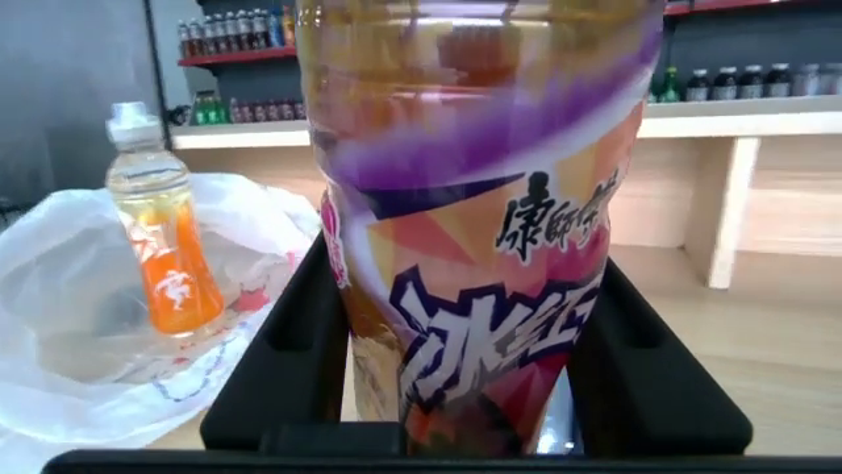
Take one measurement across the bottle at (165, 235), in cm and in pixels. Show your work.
Real size ~ 22.3 cm
Opposite edges: (122, 103), (197, 331)
Size in pixels = sqrt((197 - 122)**2 + (331 - 103)**2) = 240 px
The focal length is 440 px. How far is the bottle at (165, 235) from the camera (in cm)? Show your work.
Depth = focal length * real size / size in pixels = 440 * 22.3 / 240 = 40.9 cm
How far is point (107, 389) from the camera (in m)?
0.38
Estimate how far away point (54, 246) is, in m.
0.41
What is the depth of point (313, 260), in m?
0.10
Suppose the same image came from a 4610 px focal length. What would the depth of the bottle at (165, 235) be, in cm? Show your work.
Depth = focal length * real size / size in pixels = 4610 * 22.3 / 240 = 428.3 cm
